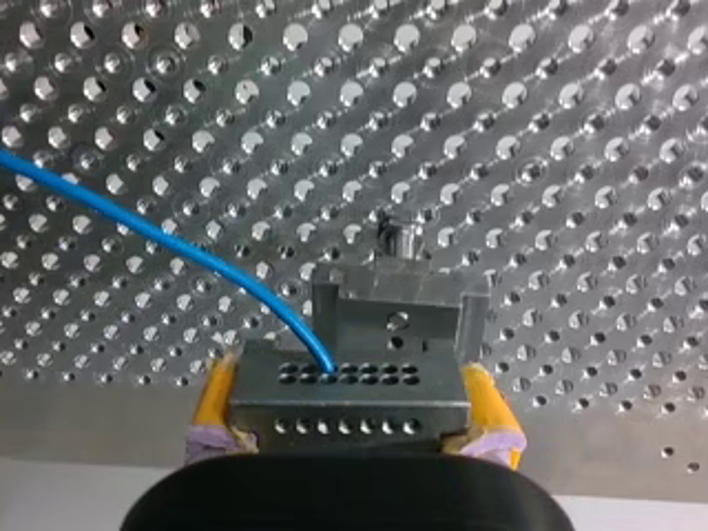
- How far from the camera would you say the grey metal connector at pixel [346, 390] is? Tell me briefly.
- The grey metal connector at pixel [346, 390] sits about 12.4 cm away.
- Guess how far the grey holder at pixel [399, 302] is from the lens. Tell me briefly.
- 16.1 cm or so.
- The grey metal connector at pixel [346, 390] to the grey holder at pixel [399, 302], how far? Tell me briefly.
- I'd say 4.2 cm.
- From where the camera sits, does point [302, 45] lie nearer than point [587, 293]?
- Yep
